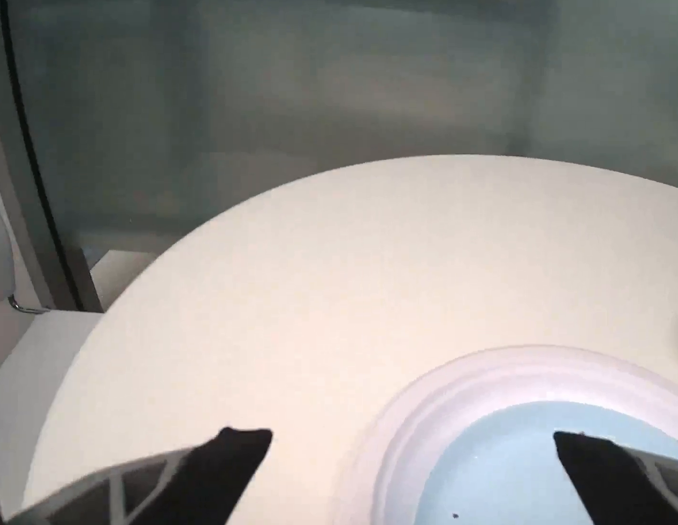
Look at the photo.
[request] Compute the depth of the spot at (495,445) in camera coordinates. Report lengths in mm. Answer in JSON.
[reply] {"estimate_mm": 240}
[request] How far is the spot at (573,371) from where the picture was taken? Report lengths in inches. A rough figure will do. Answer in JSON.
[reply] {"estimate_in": 11}
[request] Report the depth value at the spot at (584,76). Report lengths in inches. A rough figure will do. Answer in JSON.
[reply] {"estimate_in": 27}
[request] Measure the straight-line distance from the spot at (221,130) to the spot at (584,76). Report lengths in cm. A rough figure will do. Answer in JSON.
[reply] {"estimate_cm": 60}
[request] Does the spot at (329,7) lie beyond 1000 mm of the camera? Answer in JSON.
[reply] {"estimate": false}
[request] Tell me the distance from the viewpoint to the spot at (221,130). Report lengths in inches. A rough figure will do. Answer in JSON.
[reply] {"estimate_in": 33}
